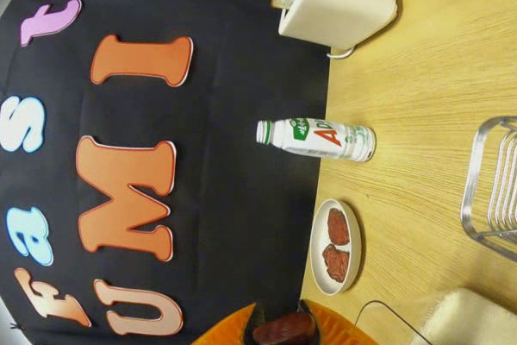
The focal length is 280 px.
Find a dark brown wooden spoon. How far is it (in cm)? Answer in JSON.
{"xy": [283, 329], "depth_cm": 10.3}
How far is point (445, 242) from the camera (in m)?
0.248
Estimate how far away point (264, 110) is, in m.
0.704
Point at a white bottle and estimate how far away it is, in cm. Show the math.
Location: (315, 137)
Endpoints: (258, 128), (374, 147)
Size in pixels = √((374 - 258)² + (147 - 128)²) = 118 px
True size ≈ 17.2 cm
Distance from the camera = focal length × true size / size in pixels = 280 × 17.2 / 118 = 40.8 cm
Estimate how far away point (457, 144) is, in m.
0.237
